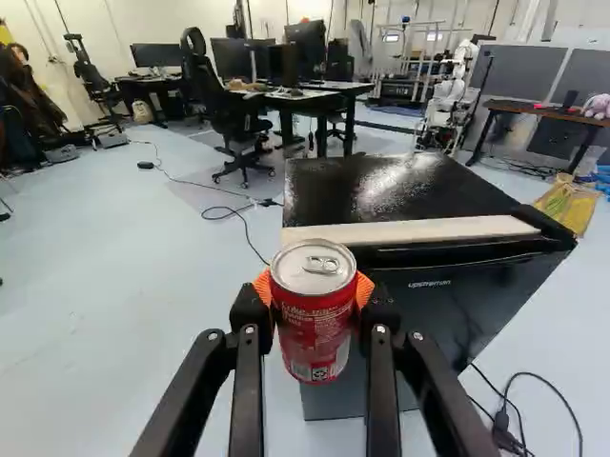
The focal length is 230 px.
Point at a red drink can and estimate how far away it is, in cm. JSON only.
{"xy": [315, 325], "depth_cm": 13.9}
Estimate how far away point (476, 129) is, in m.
2.821
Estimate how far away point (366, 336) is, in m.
0.129
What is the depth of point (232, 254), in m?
1.486
